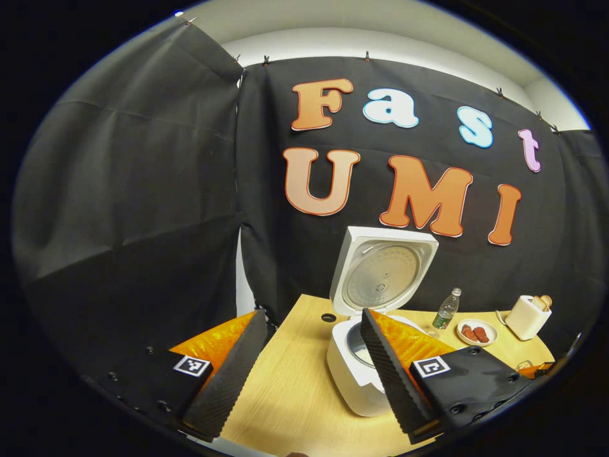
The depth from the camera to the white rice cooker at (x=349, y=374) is 28 cm.
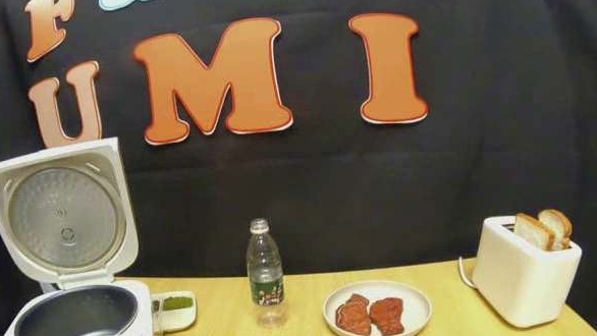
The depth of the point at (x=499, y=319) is 45 cm.
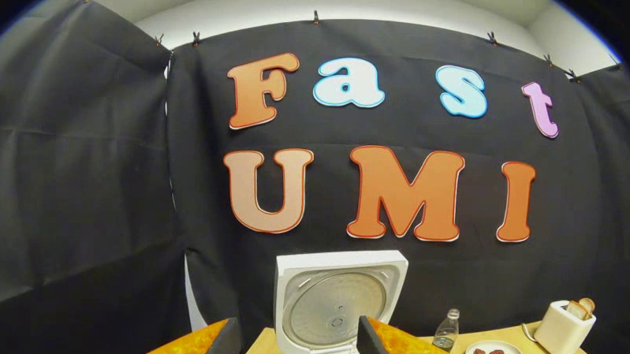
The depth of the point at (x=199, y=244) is 89 cm.
